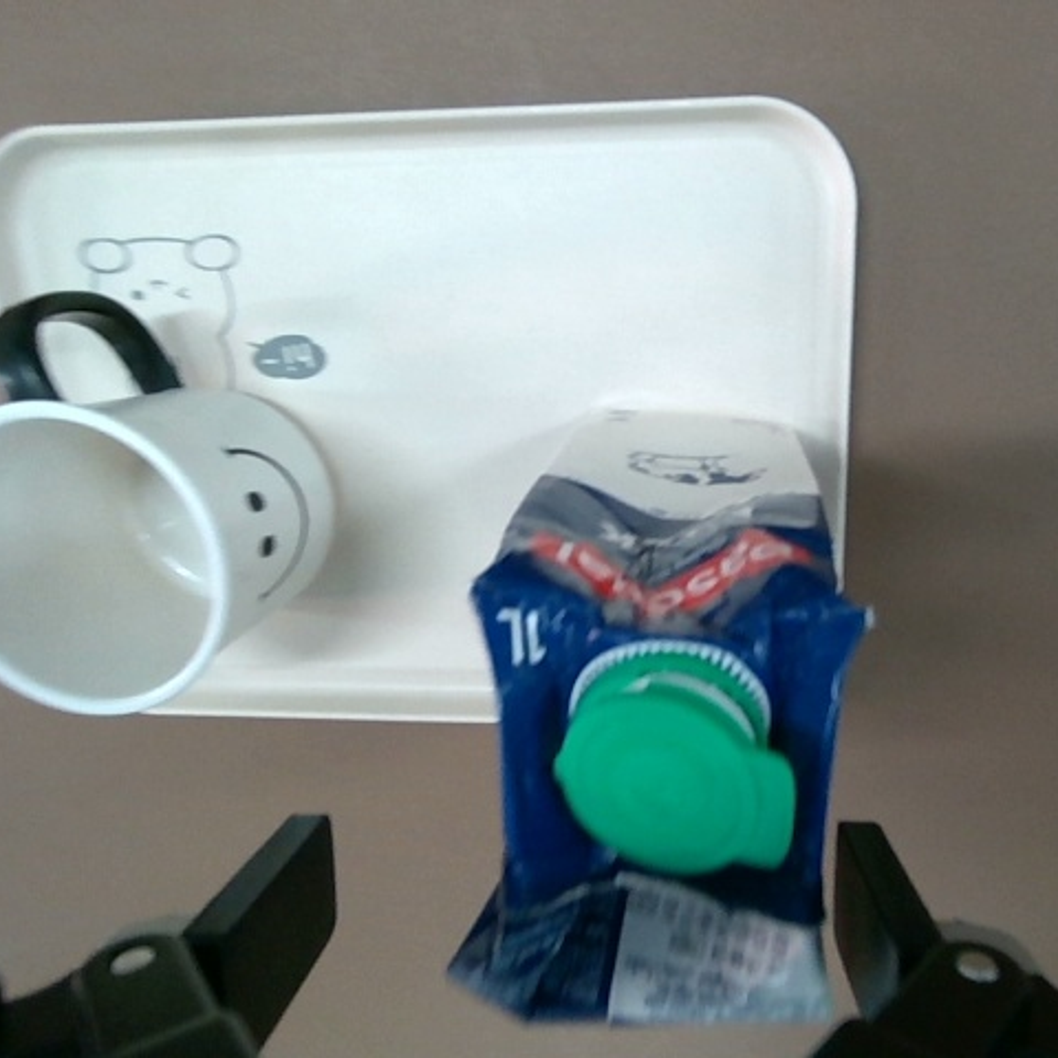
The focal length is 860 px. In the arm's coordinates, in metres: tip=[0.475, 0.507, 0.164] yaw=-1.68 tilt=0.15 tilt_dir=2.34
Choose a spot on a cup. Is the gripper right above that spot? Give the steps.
Cup: at (122, 534)
Where the gripper would land: (593, 842)
Error right in the picture ~ -0.197 m
Error up in the picture ~ 0.026 m
Picture right, in the arm's axes = (cos(yaw), sin(yaw)) = (cos(-1.68), sin(-1.68)) = (-0.109, -0.994)
Picture up, in the arm's axes = (-sin(yaw), cos(yaw)) = (0.994, -0.109)
Move = error right * picture right + error up * picture up = -0.197 * (-0.109, -0.994) + 0.026 * (0.994, -0.109) = (0.047, 0.193) m
Target = tip + move = (0.475, 0.507) + (0.047, 0.193) = (0.522, 0.700) m
Distance to move = sqrt(0.047**2 + 0.193**2) = 0.199 m
Lined up (within 0.02 m)? 0.199 >= 0.02, so no
